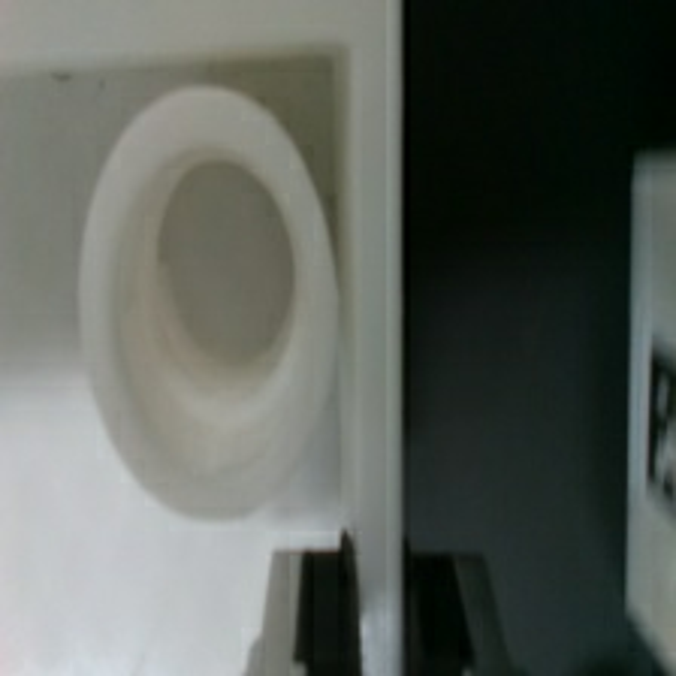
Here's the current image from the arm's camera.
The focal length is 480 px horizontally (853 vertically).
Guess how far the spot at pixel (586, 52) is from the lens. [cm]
11 cm.
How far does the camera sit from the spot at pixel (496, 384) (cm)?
12 cm.
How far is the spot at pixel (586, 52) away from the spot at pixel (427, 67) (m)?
0.04 m.
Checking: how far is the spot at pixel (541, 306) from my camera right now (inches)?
5 in.
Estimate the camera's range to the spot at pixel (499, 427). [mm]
123 mm.
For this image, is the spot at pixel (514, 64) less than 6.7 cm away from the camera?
Nope.
